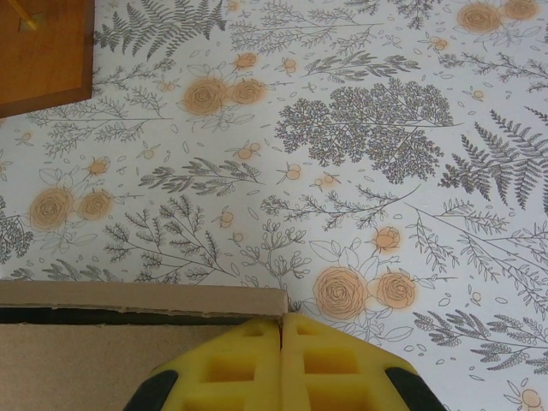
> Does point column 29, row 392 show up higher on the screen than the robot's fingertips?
no
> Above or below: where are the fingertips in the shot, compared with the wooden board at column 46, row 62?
below
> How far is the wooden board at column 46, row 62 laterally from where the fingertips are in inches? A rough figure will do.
9 left
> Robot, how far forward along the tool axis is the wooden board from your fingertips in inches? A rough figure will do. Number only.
12
